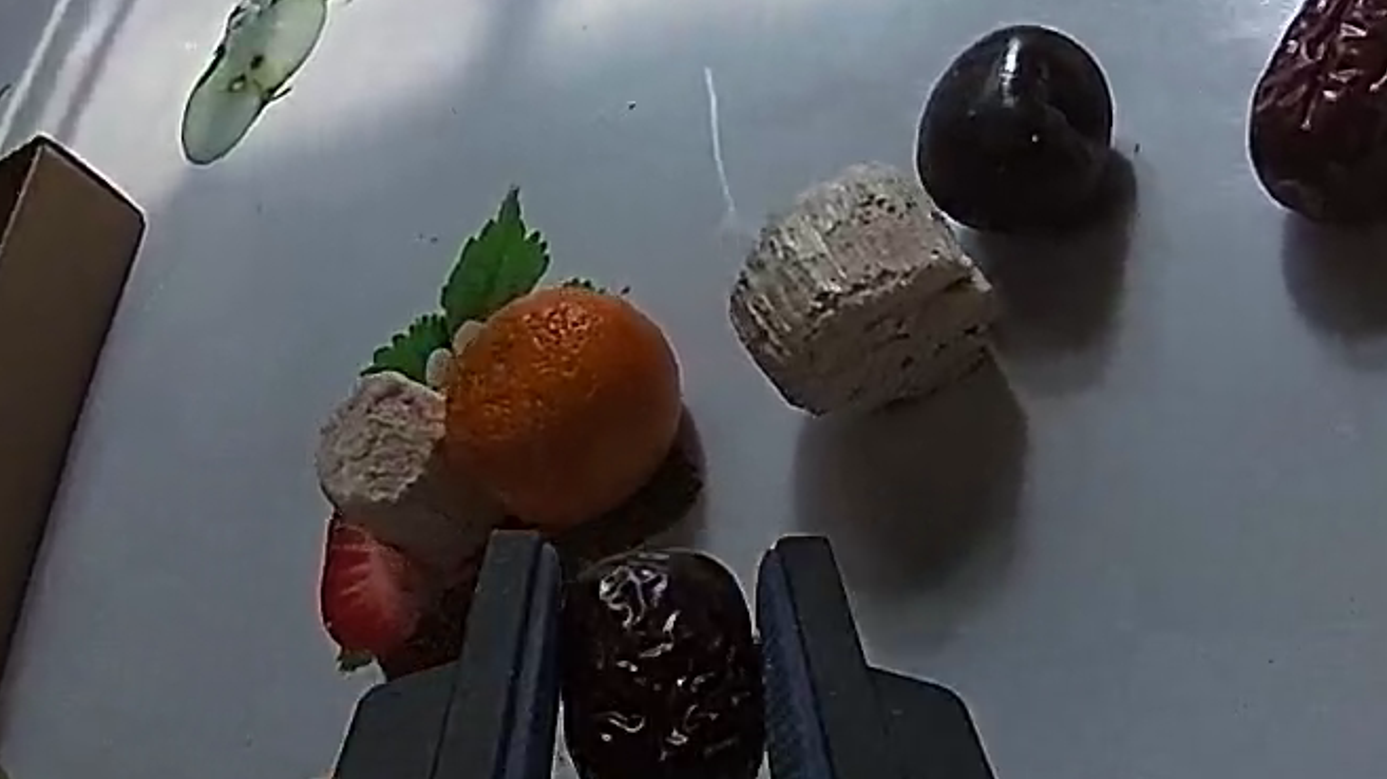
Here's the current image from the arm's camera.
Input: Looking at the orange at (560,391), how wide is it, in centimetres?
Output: 3.2
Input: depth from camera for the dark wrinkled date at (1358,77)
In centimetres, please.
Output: 12.5
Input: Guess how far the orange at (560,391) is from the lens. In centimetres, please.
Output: 16.6
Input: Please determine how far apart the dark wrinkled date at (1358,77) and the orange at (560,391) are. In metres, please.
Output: 0.104
